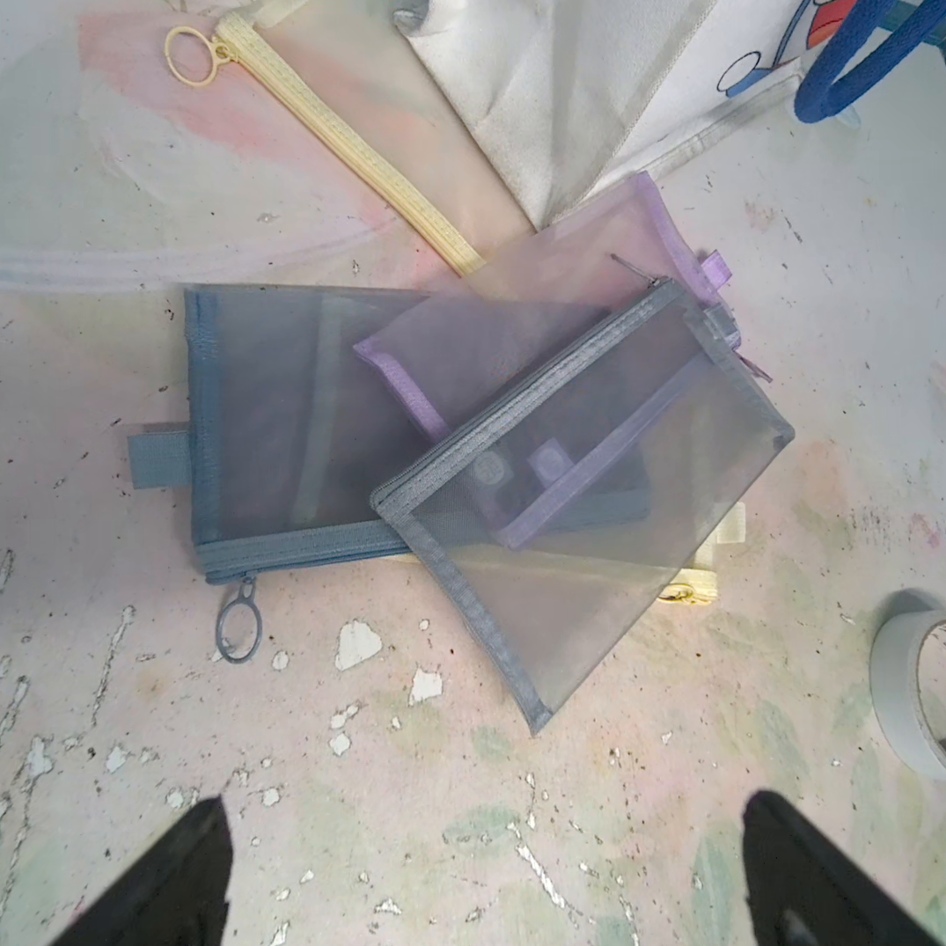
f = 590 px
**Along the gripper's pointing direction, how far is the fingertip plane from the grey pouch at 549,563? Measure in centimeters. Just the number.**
17.4

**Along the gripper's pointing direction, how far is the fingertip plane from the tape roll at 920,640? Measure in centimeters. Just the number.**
20.6

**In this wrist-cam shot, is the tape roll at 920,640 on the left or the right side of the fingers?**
right

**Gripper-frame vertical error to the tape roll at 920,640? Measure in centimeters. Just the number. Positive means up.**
-15.5

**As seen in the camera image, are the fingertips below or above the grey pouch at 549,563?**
below

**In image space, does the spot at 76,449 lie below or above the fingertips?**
above

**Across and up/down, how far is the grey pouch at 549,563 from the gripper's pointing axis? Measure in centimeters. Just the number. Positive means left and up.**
(-3.0, -8.1)

